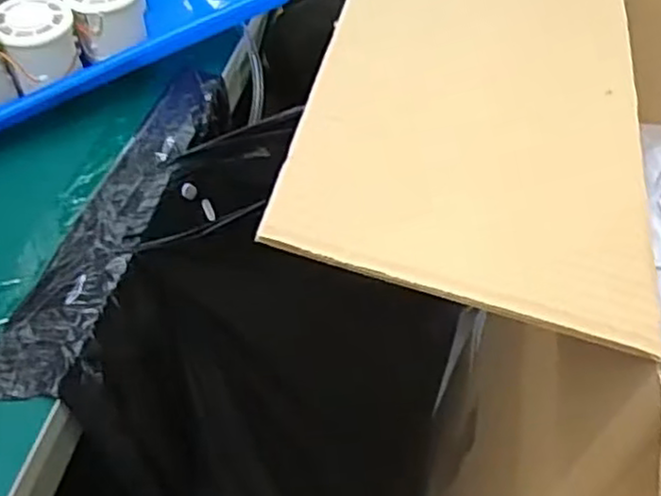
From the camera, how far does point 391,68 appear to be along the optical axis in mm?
394

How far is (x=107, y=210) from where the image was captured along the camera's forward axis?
47.2 cm

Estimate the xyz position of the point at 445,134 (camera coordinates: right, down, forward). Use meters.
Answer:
(0.061, -0.060, 0.374)

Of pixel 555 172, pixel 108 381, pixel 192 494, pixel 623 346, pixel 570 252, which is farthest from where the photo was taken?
pixel 192 494

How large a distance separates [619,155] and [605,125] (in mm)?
23

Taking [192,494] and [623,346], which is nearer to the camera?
[623,346]

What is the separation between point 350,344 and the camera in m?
0.671

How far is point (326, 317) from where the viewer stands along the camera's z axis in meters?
0.640

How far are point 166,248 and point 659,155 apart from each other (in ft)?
1.275

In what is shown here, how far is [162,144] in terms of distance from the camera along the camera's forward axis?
0.523 metres

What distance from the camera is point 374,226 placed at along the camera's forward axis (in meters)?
0.312

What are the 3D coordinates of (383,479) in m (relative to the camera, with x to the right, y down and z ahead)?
(0.054, 0.233, 0.699)

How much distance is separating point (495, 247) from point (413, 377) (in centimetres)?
45.7

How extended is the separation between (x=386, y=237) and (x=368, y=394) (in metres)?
0.409

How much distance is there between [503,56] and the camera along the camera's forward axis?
1.377 ft

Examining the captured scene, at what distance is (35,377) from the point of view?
383 mm

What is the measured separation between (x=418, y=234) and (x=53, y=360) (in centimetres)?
21.9

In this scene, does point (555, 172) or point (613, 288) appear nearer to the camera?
point (613, 288)

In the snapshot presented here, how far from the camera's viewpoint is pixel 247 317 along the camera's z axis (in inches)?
21.87

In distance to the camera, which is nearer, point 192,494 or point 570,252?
point 570,252

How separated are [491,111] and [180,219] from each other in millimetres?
234

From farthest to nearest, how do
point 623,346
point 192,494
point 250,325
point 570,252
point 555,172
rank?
1. point 250,325
2. point 192,494
3. point 555,172
4. point 570,252
5. point 623,346

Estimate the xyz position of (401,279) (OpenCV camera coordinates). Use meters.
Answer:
(0.029, 0.013, 0.286)
